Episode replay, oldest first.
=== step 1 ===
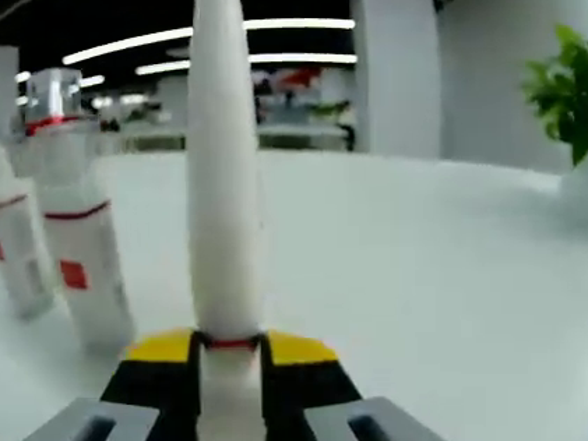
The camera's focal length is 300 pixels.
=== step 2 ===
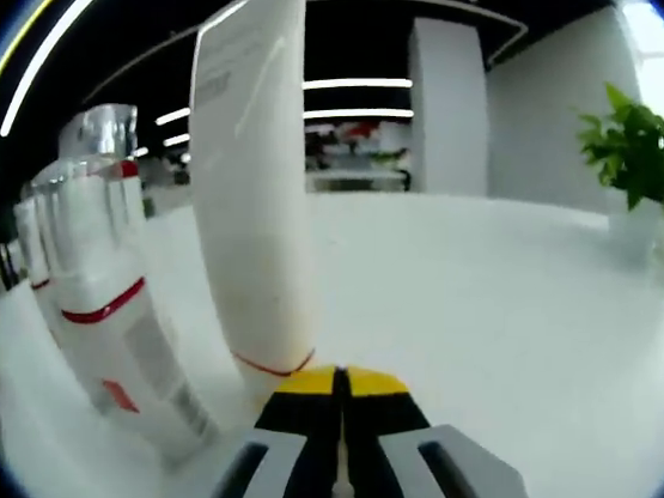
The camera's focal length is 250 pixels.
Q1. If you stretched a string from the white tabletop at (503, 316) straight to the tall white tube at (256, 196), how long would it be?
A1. 20.1 centimeters

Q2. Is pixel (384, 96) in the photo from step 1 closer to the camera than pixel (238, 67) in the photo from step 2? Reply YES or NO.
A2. NO

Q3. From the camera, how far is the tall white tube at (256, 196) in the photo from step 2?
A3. 7.9 centimeters

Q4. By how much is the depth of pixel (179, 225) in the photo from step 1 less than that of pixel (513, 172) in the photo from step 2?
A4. 220.9 centimeters

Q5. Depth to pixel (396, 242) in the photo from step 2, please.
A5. 35.6 centimeters

